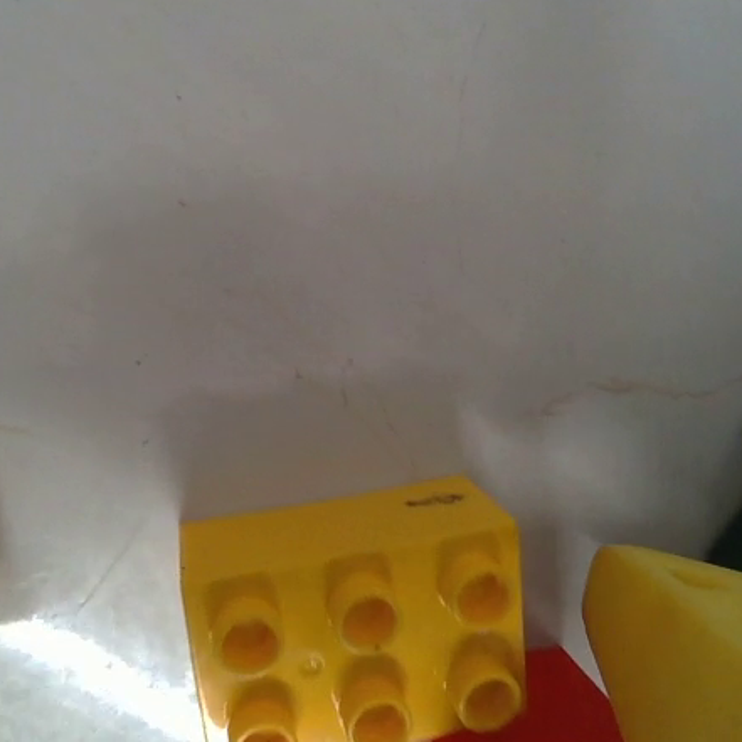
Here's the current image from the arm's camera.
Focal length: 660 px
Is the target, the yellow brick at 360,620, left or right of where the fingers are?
right
